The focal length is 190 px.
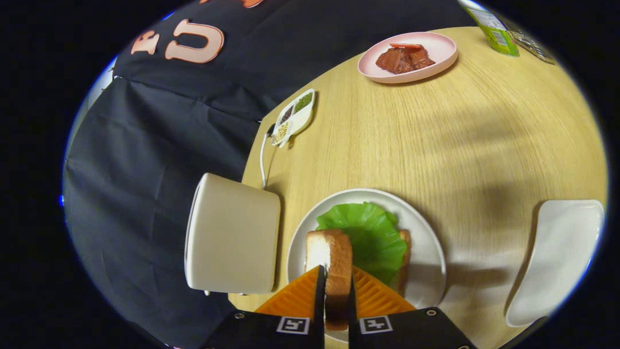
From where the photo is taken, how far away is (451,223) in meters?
0.134

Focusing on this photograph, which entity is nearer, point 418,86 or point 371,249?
point 371,249

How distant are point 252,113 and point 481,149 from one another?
0.993m

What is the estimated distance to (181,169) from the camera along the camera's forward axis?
0.811m

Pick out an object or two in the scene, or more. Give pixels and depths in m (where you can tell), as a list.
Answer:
- green packet (494, 27)
- leafy greens (374, 236): 0.164 m
- toaster (233, 236): 0.259 m
- white plate (431, 265): 0.119 m
- bottom bread (405, 259): 0.139 m

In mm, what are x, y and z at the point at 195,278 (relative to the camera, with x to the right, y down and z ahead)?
(-178, 165, 198)

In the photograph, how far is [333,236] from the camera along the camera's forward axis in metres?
0.124

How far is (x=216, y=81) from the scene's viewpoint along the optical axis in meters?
0.731

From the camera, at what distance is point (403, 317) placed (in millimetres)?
52

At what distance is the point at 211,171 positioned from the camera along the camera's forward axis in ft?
2.982

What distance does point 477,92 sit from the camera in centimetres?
14.2

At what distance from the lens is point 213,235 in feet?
0.787

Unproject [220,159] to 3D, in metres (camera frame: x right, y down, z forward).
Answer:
(-0.477, -0.101, 0.921)

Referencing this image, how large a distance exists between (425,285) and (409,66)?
0.326 metres

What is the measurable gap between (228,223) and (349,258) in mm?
216

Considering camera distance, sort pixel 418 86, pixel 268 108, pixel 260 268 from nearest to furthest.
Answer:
pixel 418 86 → pixel 260 268 → pixel 268 108

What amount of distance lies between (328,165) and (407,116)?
15.0 cm

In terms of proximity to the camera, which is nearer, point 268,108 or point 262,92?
point 262,92
